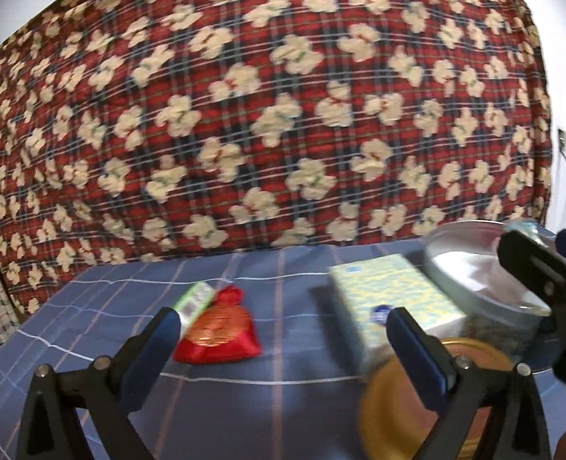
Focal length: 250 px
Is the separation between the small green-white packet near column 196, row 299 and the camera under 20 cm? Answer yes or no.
No
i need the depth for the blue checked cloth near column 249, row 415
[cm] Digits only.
15
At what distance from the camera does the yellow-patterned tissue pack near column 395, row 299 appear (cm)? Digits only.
19
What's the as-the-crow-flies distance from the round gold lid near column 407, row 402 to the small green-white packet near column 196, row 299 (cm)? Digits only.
22
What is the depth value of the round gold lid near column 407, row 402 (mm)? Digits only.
101
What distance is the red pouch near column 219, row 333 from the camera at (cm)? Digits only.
21
